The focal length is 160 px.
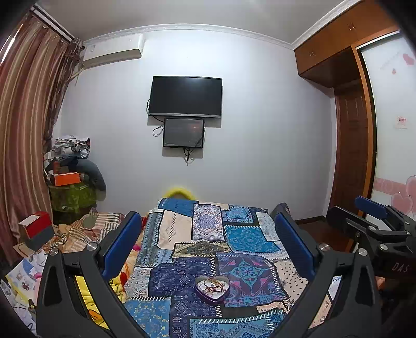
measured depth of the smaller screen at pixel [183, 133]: 150.4 centimeters
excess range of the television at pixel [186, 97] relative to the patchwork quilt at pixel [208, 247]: 87.1 centimeters
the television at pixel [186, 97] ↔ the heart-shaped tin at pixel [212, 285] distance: 152.7 centimeters
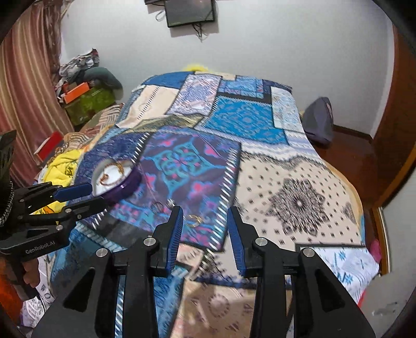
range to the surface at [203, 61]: 116.6 centimeters
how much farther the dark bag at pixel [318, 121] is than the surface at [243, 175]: 77.6 centimeters
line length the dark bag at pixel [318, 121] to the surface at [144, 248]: 146.1 centimeters
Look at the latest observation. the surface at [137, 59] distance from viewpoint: 119.6 centimeters
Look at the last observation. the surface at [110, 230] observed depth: 21.9 centimeters
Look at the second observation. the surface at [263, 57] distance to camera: 101.2 centimeters
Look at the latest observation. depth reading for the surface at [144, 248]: 7.1 centimeters
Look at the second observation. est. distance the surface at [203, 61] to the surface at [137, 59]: 66.9 centimeters
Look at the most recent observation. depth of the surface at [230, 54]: 106.7 centimeters
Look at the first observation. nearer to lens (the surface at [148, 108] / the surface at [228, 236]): the surface at [228, 236]
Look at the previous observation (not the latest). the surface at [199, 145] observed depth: 153.9 centimeters
